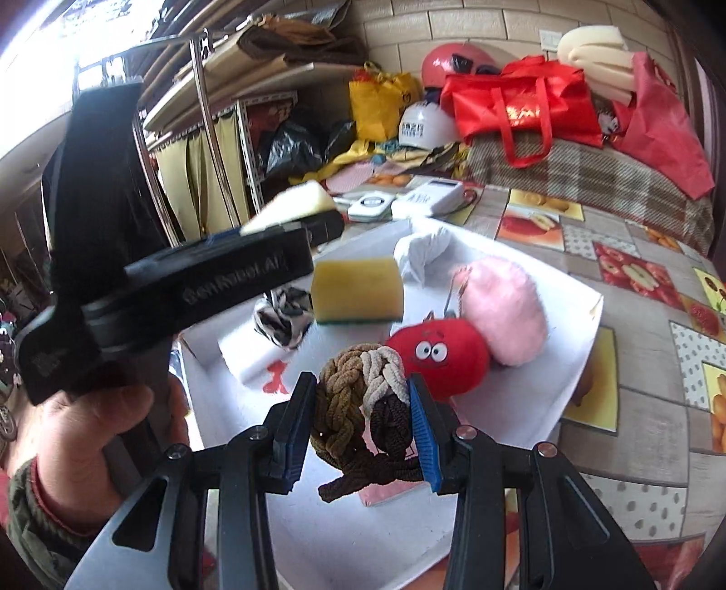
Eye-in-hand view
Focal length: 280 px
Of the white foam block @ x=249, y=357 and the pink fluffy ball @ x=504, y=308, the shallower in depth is the pink fluffy ball.
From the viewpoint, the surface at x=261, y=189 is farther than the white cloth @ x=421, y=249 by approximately 68 centimeters.
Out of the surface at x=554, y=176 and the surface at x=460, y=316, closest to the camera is the surface at x=460, y=316.
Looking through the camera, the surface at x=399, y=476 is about 9 centimeters away.
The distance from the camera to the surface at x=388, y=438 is 10 centimeters.
